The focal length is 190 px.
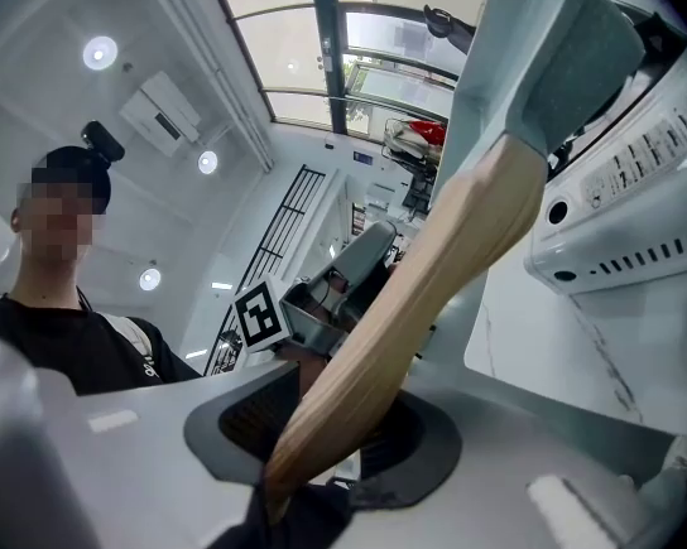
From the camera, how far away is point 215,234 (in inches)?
189.66

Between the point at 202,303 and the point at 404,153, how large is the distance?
22.696 ft

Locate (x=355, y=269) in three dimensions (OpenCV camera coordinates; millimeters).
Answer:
(11, -5, 176)

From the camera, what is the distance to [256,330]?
17.3 centimetres

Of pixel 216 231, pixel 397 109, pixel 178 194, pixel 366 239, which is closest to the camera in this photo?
pixel 366 239

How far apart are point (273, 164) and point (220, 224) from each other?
7.652 feet

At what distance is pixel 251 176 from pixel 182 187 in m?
1.957

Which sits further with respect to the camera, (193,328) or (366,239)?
(193,328)

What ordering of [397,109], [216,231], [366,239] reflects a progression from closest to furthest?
[366,239]
[397,109]
[216,231]

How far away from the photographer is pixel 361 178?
14.469 ft

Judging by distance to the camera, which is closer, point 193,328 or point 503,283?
point 503,283

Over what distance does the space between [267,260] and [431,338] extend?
3.970 m

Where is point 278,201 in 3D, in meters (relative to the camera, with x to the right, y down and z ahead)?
(-1.697, -1.944, 4.652)

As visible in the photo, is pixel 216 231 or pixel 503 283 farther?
pixel 216 231

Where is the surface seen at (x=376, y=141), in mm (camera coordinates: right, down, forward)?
(738, -2740, 3475)

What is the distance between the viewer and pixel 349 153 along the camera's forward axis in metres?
3.744

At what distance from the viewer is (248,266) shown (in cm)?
448.1

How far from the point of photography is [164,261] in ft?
12.436

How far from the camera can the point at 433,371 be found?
1523 millimetres

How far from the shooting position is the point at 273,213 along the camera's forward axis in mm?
4617

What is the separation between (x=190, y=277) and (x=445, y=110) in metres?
7.140

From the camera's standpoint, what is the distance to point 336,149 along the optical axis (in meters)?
3.773

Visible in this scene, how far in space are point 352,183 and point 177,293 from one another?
5.948 metres
